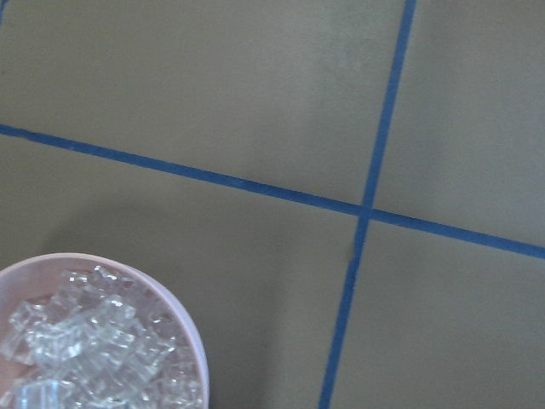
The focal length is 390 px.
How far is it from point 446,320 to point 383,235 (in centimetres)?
9.3

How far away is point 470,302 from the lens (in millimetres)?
350

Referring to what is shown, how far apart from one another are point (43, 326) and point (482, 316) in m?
0.374

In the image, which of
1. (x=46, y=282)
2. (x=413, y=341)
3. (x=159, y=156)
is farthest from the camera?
(x=159, y=156)

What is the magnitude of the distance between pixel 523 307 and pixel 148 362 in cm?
32.2

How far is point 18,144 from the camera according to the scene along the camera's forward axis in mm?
395

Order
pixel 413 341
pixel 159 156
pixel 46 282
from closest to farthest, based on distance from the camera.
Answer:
pixel 46 282
pixel 413 341
pixel 159 156

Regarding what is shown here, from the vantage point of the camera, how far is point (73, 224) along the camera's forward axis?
1.260 feet

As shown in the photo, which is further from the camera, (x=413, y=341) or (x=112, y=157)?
(x=112, y=157)

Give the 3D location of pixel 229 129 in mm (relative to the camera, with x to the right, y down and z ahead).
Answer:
(-42, -71, 379)

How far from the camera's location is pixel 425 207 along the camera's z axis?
0.359 metres

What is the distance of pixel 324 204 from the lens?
367 millimetres

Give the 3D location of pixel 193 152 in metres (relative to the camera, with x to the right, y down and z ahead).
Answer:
(-0.077, -0.049, 0.380)

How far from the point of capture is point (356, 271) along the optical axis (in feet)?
1.180

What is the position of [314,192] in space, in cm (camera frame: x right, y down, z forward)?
(3.8, -1.0, 36.8)

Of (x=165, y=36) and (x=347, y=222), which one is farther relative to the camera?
(x=165, y=36)

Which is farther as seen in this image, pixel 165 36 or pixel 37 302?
pixel 165 36

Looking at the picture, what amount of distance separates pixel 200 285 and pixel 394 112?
0.244m

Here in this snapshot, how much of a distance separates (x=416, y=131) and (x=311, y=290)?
17.7 centimetres

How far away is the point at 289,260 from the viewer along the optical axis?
365 millimetres

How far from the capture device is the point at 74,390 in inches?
11.97

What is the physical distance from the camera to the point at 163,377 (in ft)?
1.013

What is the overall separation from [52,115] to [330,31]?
28.8cm
